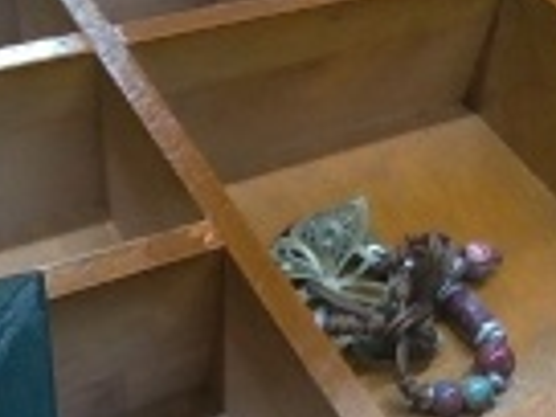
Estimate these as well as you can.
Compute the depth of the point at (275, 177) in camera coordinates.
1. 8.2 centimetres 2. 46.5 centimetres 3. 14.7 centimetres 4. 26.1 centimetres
4
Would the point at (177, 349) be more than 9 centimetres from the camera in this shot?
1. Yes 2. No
1
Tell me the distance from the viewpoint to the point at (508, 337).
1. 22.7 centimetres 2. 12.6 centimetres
1
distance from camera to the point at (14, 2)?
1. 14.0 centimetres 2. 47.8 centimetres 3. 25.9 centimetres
3
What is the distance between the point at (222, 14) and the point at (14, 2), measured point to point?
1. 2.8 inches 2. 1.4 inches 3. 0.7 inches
1
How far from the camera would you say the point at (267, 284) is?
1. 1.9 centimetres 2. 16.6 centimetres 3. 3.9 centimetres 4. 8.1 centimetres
2
